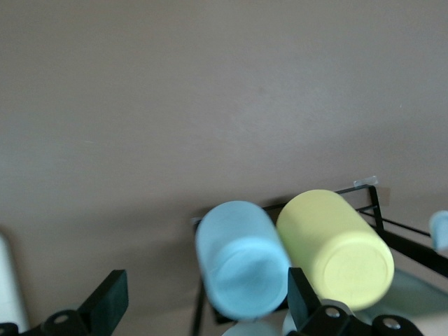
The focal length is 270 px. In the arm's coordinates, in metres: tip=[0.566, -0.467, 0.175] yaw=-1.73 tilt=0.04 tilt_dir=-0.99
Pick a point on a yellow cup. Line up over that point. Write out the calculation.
Yellow cup: at (346, 262)
Spot straight below the gripper: (210, 255)
Offset right in the image ≈ 0.089 m
Offset up in the image ≈ 0.001 m
Image right, in the arm's axes = (cos(yaw), sin(yaw)) = (cos(-1.73), sin(-1.73)) = (-0.159, -0.987)
Image up, in the arm's axes = (-sin(yaw), cos(yaw)) = (0.987, -0.159)
Move = offset right × image right + offset up × image up = 0.089 × (-0.159, -0.987) + 0.001 × (0.987, -0.159) = (-0.013, -0.088) m
Target = tip + move = (0.566, -0.467) + (-0.013, -0.088) = (0.553, -0.555) m
Distance to move = √((-0.013)² + (-0.088)²) = 0.089 m
Lined up before moving (within 0.02 m)? 0.089 ≥ 0.02, so no
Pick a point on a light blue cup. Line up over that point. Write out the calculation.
Light blue cup: at (245, 264)
Spot straight below the gripper: (210, 255)
Offset right in the image ≈ 0.024 m
Offset up in the image ≈ -0.003 m
Image right, in the arm's axes = (cos(yaw), sin(yaw)) = (cos(-1.73), sin(-1.73)) = (-0.159, -0.987)
Image up, in the arm's axes = (-sin(yaw), cos(yaw)) = (0.987, -0.159)
Move = offset right × image right + offset up × image up = 0.024 × (-0.159, -0.987) + (-0.003) × (0.987, -0.159) = (-0.007, -0.023) m
Target = tip + move = (0.566, -0.467) + (-0.007, -0.023) = (0.559, -0.490) m
Distance to move = √((-0.007)² + (-0.023)²) = 0.024 m
Lined up before moving (within 0.02 m)? 0.024 ≥ 0.02, so no
